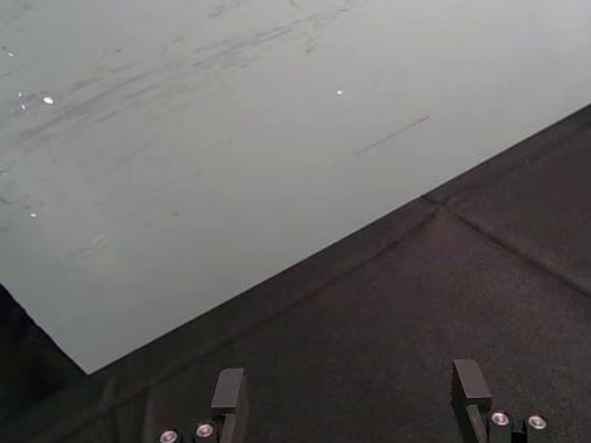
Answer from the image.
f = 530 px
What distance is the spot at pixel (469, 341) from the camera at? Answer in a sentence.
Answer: In camera coordinates, the spot at pixel (469, 341) has a depth of 36.8cm.
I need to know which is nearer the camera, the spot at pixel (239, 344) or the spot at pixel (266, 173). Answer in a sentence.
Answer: Of the spot at pixel (239, 344) and the spot at pixel (266, 173), the one in front from the camera's view is the spot at pixel (239, 344).
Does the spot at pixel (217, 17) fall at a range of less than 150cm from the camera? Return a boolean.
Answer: True
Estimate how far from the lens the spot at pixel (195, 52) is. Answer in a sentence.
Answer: Relative to the camera, the spot at pixel (195, 52) sits at a depth of 61.6cm.
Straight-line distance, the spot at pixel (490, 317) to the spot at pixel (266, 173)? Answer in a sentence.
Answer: Going straight from the spot at pixel (490, 317) to the spot at pixel (266, 173) covers 36.6cm.
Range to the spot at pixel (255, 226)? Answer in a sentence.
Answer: The spot at pixel (255, 226) has a depth from the camera of 68.8cm.
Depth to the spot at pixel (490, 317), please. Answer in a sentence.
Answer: In this image, the depth of the spot at pixel (490, 317) is roughly 37.8cm.
